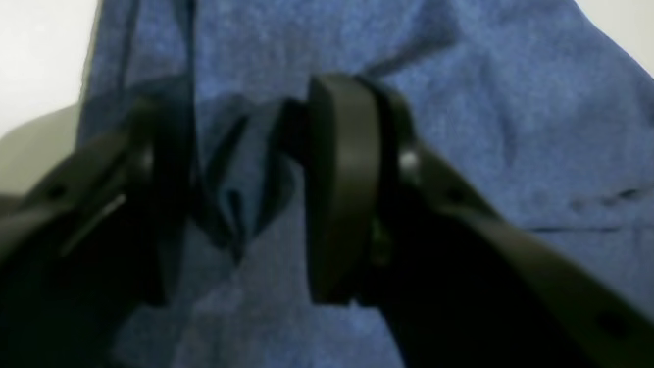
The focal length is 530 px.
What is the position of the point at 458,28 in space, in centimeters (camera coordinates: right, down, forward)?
(3.8, -4.6, 15.8)

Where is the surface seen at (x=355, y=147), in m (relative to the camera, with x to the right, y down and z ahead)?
(0.004, -0.006, 0.089)

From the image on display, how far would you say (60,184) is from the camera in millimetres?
81

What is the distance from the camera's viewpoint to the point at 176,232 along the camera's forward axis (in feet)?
0.34

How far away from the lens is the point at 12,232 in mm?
70

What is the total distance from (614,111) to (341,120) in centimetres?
17.7

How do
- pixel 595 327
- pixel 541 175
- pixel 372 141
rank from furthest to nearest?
pixel 541 175, pixel 372 141, pixel 595 327

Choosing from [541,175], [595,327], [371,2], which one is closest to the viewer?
[595,327]

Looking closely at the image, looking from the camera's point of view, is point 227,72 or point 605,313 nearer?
point 605,313

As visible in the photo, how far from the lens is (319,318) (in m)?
0.13

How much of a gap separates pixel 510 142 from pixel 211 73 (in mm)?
109

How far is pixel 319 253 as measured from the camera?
98 mm

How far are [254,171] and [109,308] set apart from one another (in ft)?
0.14

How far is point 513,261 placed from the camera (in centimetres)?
7.2

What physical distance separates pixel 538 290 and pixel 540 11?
145mm

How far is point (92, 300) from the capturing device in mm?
85

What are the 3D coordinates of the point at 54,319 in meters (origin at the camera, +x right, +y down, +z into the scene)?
(-0.040, 0.020, 0.075)

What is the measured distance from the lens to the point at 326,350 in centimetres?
13.7

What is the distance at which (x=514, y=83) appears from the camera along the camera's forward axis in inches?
7.02

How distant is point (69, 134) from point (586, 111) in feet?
0.61

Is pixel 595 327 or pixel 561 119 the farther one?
pixel 561 119

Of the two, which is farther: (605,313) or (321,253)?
(321,253)
